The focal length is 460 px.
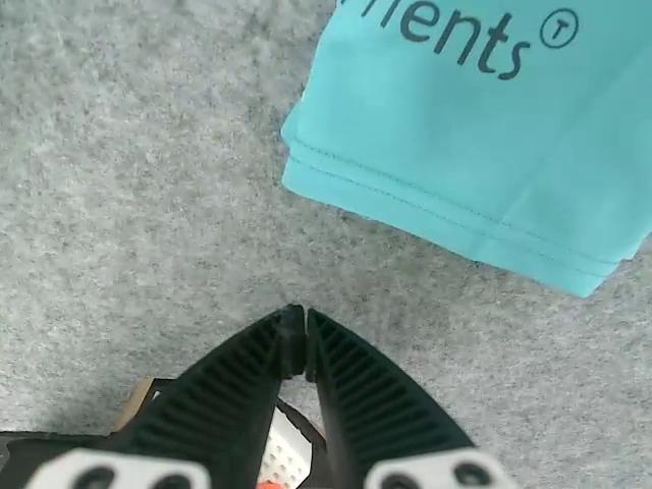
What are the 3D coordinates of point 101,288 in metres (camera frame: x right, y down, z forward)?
(-0.116, 0.022, 0.227)

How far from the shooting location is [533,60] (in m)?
0.146

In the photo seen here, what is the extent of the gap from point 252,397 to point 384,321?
0.445 feet

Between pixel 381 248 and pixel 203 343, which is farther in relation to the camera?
pixel 203 343

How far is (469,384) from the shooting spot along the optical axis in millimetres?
245

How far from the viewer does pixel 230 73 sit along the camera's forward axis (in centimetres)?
17.1

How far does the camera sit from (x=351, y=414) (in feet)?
0.305

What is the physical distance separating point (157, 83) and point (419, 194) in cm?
10.7

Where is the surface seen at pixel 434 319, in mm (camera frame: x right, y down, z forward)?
(48, 36, 224)

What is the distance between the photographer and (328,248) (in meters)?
0.207

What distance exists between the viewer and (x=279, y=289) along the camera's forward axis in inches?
8.68

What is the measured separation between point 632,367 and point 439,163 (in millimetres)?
162

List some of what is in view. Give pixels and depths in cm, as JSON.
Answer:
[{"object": "folded teal shirt", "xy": [479, 143], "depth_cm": 15.6}]

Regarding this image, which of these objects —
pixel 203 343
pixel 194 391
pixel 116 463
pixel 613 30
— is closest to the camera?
pixel 116 463

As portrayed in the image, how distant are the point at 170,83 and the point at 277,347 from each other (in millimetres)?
115

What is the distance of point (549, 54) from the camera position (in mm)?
145

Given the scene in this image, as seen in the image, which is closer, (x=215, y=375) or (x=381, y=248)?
(x=215, y=375)

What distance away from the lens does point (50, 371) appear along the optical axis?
259 mm
